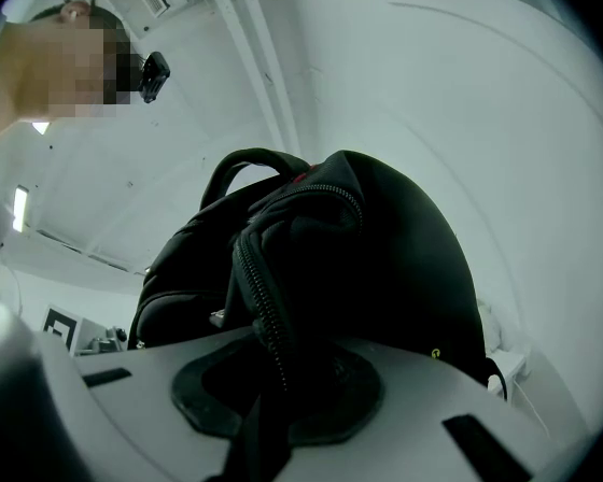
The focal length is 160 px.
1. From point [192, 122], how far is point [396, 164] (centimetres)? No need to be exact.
207 centimetres
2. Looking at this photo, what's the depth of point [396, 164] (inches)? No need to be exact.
29 inches
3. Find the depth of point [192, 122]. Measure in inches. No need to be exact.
55 inches
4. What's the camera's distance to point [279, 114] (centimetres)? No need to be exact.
132 centimetres
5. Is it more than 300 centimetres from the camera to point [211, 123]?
no
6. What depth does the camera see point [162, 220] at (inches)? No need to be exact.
94 inches
